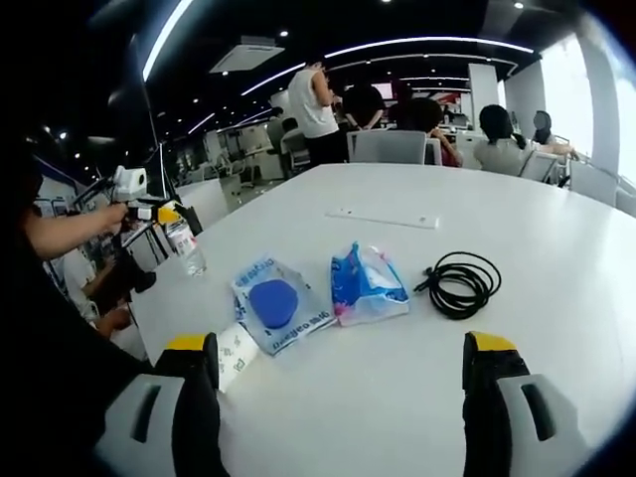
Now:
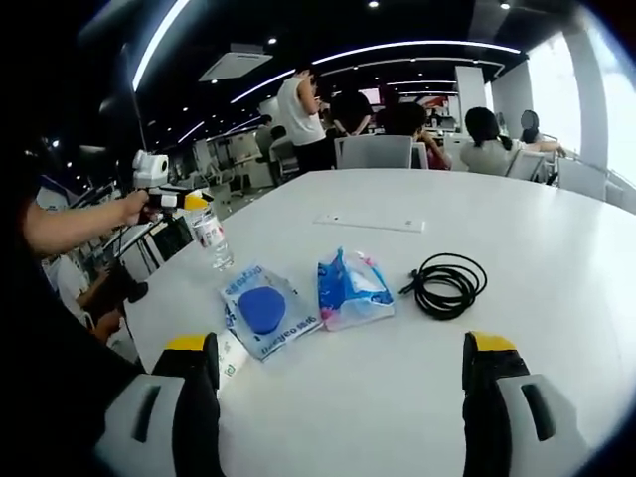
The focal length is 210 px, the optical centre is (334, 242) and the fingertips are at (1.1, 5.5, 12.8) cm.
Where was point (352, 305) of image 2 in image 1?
[367, 301]
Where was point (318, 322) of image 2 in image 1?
[331, 318]
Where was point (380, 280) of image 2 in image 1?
[395, 277]
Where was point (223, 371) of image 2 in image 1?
[232, 367]
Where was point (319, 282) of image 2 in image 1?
[332, 277]
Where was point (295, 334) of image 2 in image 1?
[308, 329]
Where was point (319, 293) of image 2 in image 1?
[332, 288]
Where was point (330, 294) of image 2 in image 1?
[343, 289]
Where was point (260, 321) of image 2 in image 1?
[271, 315]
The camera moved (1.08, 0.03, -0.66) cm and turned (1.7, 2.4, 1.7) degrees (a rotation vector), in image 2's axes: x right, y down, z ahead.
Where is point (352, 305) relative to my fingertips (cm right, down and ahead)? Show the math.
In image 1: (367, 301)
Lens distortion: small
With the camera's turn undone = (367, 301) rotated by (-1.7, -2.4, -1.7) degrees = (360, 307)
Shift in x = 360 - 352 = 8 px, too small to triangulate
Depth by eye ≈ 27.3 cm
Right of the camera ≈ 2.5 cm
Down from the camera ≈ 8.5 cm
Offset = (right, down, depth) - fingertips = (2.5, 8.5, 27.3) - (1.1, 5.5, 12.8) = (1.4, 3.0, 14.5) cm
Between the fingers? no
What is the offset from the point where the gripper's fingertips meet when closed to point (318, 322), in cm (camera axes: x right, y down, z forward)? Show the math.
In image 1: (331, 318)
Lens distortion: small
With the camera's turn undone = (331, 318) rotated by (-1.7, -2.4, -1.7) degrees = (324, 325)
Shift in x = 324 - 318 = 6 px, too small to triangulate
Depth by eye ≈ 29.8 cm
Right of the camera ≈ -2.3 cm
Down from the camera ≈ 12.0 cm
Offset = (right, down, depth) - fingertips = (-2.3, 12.0, 29.8) - (1.1, 5.5, 12.8) = (-3.4, 6.5, 17.0) cm
Between the fingers? no
